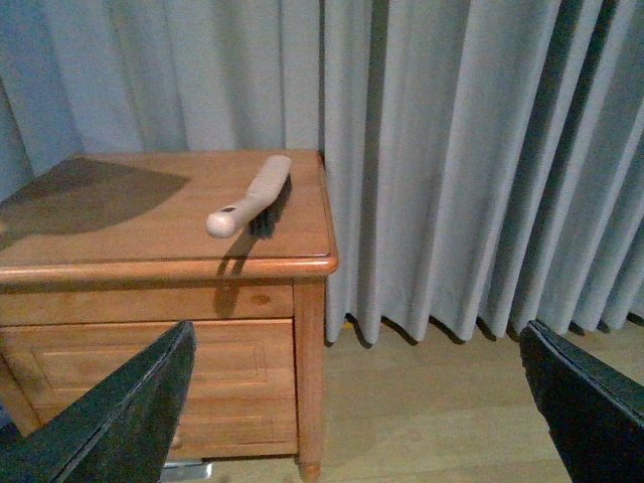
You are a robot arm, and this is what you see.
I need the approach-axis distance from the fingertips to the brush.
31.9 cm

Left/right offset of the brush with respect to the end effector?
Left by 7.9 cm

